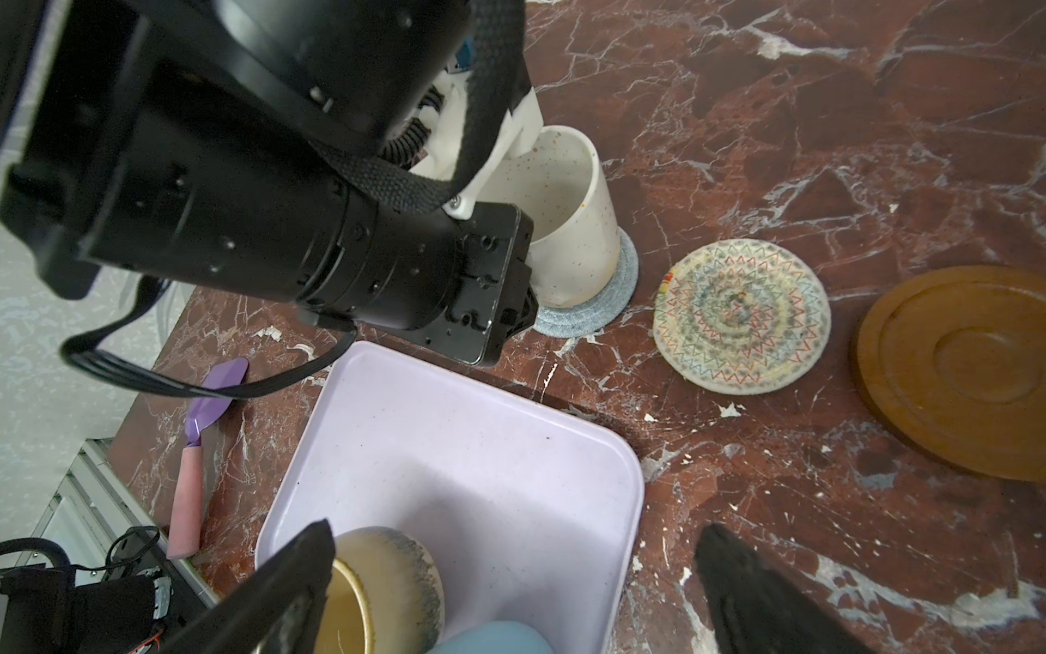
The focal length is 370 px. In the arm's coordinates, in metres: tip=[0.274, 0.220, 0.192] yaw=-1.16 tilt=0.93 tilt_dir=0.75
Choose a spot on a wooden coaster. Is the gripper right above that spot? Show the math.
Wooden coaster: pixel (938, 359)
Where the gripper would land: (612, 508)
Error right in the picture: about 0.187 m
Error up in the picture: about 0.073 m
Picture right, in the arm's axes = (cos(yaw), sin(yaw)) = (cos(-1.16), sin(-1.16)) = (0.399, -0.917)
Picture up, in the arm's axes = (-sin(yaw), cos(yaw)) = (0.917, 0.399)
Move = error right * picture right + error up * picture up = 0.187 * (0.399, -0.917) + 0.073 * (0.917, 0.399) = (0.142, -0.142) m
New position = tip + move = (0.274, 0.220) + (0.142, -0.142) = (0.416, 0.078) m
Length of the move = sqrt(0.142^2 + (-0.142)^2) = 0.201 m
Lined up (within 0.02 m)? 0.201 >= 0.02, so no
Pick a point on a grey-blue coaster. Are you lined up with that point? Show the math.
Grey-blue coaster: pixel (564, 323)
Where the gripper would land: (612, 508)
Error right in the picture: about -0.023 m
Error up in the picture: about 0.129 m
Picture right, in the arm's axes = (cos(yaw), sin(yaw)) = (cos(-1.16), sin(-1.16)) = (0.399, -0.917)
Picture up, in the arm's axes = (-sin(yaw), cos(yaw)) = (0.917, 0.399)
Move = error right * picture right + error up * picture up = -0.023 * (0.399, -0.917) + 0.129 * (0.917, 0.399) = (0.109, 0.073) m
New position = tip + move = (0.274, 0.220) + (0.109, 0.073) = (0.383, 0.293) m
Length of the move = sqrt(0.109^2 + 0.073^2) = 0.131 m
Lined up (within 0.02 m)? 0.131 >= 0.02, so no
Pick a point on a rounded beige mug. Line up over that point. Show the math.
Rounded beige mug: pixel (561, 182)
Where the gripper would land: (612, 508)
Error right in the picture: about -0.005 m
Error up in the picture: about 0.208 m
Picture right, in the arm's axes = (cos(yaw), sin(yaw)) = (cos(-1.16), sin(-1.16)) = (0.399, -0.917)
Picture up, in the arm's axes = (-sin(yaw), cos(yaw)) = (0.917, 0.399)
Move = error right * picture right + error up * picture up = -0.005 * (0.399, -0.917) + 0.208 * (0.917, 0.399) = (0.189, 0.088) m
New position = tip + move = (0.274, 0.220) + (0.189, 0.088) = (0.463, 0.308) m
Length of the move = sqrt(0.189^2 + 0.088^2) = 0.208 m
Lined up before the move (within 0.02 m)? 0.208 >= 0.02, so no
